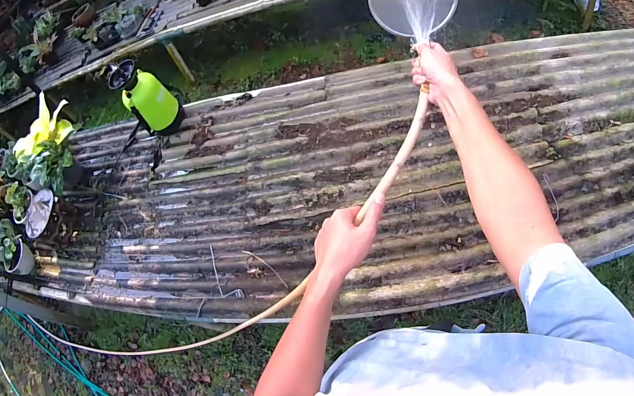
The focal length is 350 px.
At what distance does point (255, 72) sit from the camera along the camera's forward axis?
7.146 feet

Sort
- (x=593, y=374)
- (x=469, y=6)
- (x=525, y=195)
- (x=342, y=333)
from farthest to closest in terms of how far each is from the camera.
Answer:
1. (x=469, y=6)
2. (x=342, y=333)
3. (x=525, y=195)
4. (x=593, y=374)

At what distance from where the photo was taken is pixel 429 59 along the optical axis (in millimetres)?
512

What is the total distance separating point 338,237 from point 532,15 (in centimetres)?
231.1

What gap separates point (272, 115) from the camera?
1.356 meters

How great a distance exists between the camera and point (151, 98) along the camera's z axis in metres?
1.249

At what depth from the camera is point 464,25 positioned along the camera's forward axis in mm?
1836

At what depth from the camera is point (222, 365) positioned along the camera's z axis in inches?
57.36

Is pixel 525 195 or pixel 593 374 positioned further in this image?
pixel 525 195

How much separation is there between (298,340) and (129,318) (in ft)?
5.252

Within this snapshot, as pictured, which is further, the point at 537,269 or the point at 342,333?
the point at 342,333

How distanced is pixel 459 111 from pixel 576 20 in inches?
89.43

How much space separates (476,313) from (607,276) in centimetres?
67.1

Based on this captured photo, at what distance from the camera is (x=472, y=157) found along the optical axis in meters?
0.439

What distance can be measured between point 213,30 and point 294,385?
2697 millimetres

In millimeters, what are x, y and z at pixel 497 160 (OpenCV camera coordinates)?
(233, -44, 407)

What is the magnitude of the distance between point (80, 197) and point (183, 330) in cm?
81.8

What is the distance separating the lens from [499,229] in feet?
1.258

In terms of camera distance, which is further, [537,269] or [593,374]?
[537,269]

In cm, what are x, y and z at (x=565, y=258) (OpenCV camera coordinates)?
(24.4, 7.0, 28.0)

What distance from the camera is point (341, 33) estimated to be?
6.879 ft

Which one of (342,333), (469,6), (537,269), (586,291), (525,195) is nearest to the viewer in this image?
(586,291)

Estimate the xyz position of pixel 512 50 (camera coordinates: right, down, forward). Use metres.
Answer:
(0.797, -0.582, 1.162)
